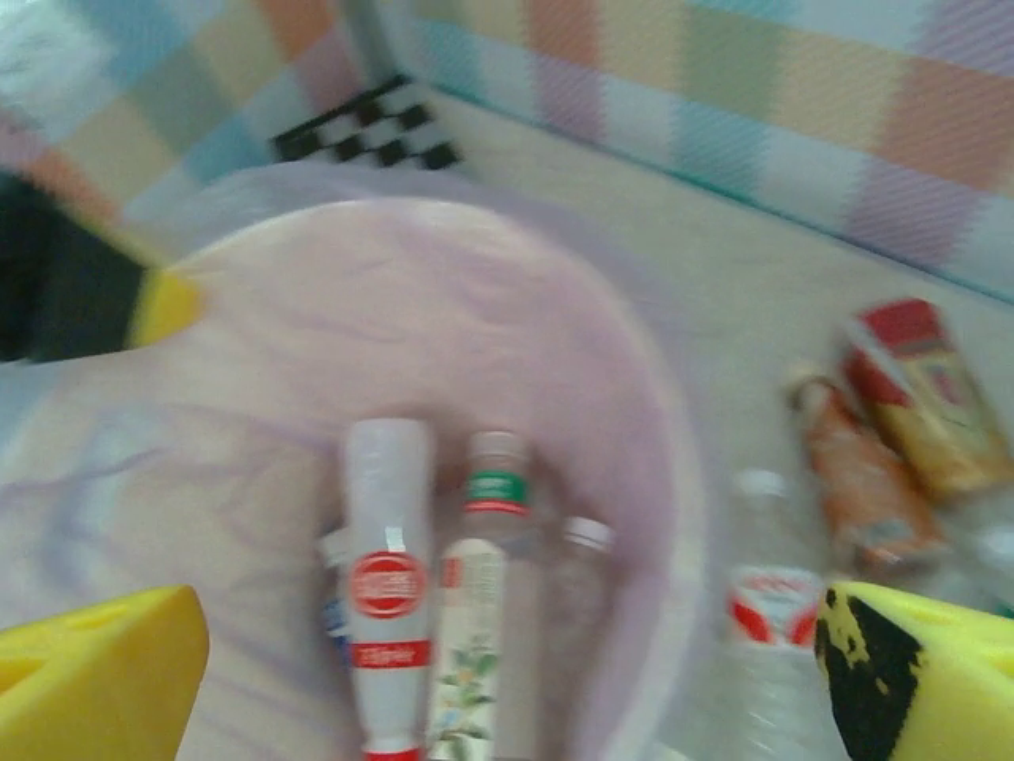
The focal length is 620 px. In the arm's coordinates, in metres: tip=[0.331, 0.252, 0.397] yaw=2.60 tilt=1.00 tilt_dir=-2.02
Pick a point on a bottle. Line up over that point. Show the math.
Bottle: at (484, 680)
Where the gripper would land: (596, 720)
Offset right in the image ≈ -0.056 m
Offset up in the image ≈ 0.015 m
Image right, in the arm's axes = (cos(yaw), sin(yaw)) = (cos(2.60), sin(2.60)) = (-0.857, 0.516)
Image up, in the arm's axes = (-sin(yaw), cos(yaw)) = (-0.516, -0.857)
Move = offset right × image right + offset up × image up = -0.056 × (-0.857, 0.516) + 0.015 × (-0.516, -0.857) = (0.040, -0.042) m
New position = tip + move = (0.331, 0.252) + (0.040, -0.042) = (0.371, 0.210) m
Distance to move = √(0.040² + (-0.042)²) = 0.058 m
Lined up before the move (within 0.02 m)? 0.058 ≥ 0.02, so no
